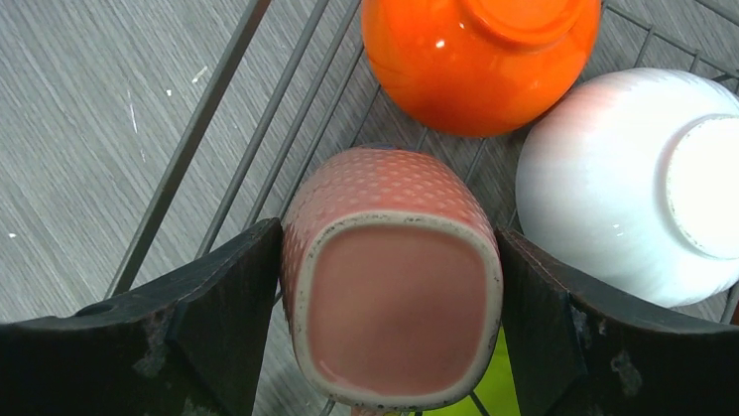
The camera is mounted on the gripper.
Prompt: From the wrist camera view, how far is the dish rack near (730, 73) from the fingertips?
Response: Approx. 22.8 cm

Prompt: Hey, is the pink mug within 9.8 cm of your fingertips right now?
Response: Yes

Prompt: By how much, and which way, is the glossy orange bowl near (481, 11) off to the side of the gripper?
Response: Right by 3.4 cm

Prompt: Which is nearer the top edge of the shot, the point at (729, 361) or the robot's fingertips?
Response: The robot's fingertips

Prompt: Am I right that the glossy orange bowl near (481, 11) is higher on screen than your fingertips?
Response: Yes

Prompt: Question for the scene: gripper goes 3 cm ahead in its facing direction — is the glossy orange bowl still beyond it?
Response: Yes

